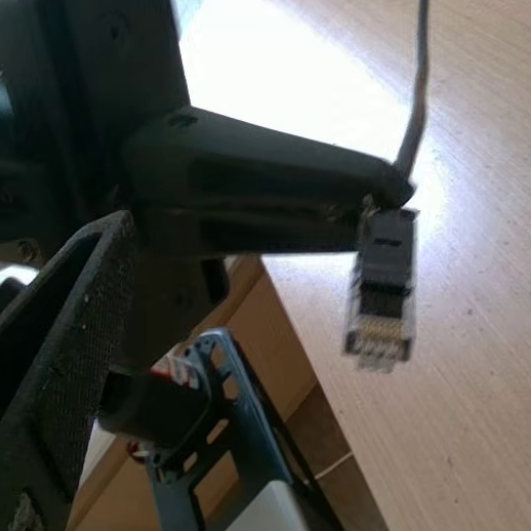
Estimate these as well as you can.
From the image, the width of the ethernet plug is estimated at 1.1 cm.
